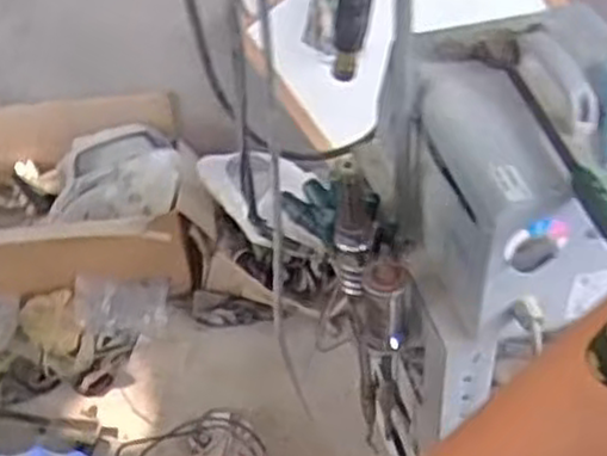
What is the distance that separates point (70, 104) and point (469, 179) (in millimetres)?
1081

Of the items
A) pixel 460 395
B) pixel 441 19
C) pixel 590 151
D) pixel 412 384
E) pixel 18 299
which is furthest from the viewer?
pixel 18 299

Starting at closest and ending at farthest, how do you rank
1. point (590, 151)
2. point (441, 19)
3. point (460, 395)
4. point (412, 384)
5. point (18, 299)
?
point (590, 151) < point (460, 395) < point (412, 384) < point (441, 19) < point (18, 299)

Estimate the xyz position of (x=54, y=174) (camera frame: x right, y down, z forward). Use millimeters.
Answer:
(-495, -105, 1772)

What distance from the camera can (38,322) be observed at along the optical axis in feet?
5.566

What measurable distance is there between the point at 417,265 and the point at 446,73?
23.1cm

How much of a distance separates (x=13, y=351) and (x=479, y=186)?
1161 mm

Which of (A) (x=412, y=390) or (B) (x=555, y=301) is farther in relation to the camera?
(A) (x=412, y=390)

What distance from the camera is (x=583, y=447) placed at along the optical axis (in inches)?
17.62

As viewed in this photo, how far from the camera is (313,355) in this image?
5.515ft

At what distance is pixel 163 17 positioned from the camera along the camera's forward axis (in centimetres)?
164.7

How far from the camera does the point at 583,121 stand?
91.0cm

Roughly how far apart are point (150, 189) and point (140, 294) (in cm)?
21.7

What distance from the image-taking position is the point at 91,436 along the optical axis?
5.303 feet

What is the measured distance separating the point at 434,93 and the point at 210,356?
90.2 cm

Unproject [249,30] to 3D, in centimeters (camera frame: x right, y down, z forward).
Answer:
(-6.8, -25.0, 113.5)

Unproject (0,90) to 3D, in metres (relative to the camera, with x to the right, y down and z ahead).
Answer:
(-0.597, -0.271, 1.758)

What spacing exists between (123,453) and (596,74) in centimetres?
105.0

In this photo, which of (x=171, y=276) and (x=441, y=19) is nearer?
(x=441, y=19)

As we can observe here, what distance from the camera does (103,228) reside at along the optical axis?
1617 mm

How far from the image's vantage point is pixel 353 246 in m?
1.039

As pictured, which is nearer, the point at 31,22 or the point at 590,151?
the point at 590,151

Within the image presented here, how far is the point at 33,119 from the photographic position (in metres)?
1.773
